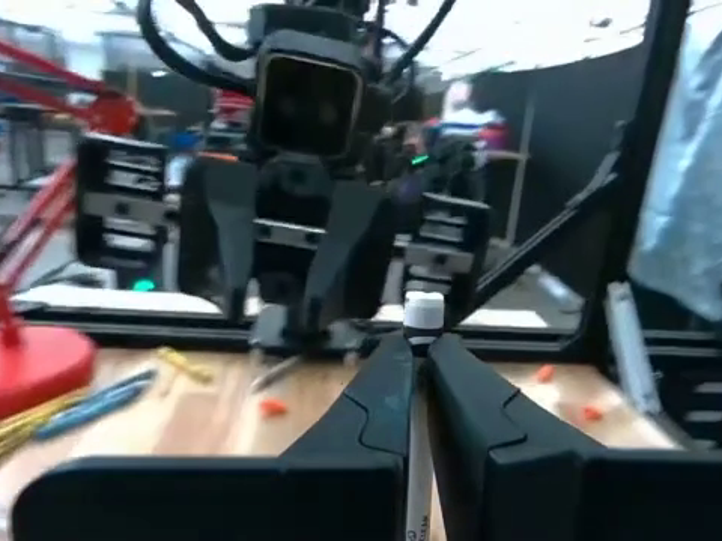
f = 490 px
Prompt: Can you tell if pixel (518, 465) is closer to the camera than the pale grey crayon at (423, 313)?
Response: Yes.

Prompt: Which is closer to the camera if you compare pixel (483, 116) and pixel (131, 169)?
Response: pixel (131, 169)

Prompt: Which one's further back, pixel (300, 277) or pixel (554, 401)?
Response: pixel (554, 401)

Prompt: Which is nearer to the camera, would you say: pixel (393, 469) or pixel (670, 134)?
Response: pixel (393, 469)

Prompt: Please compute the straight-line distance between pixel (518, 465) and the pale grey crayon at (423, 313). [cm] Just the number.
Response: 5.0

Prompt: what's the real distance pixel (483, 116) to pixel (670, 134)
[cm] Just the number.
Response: 176.7

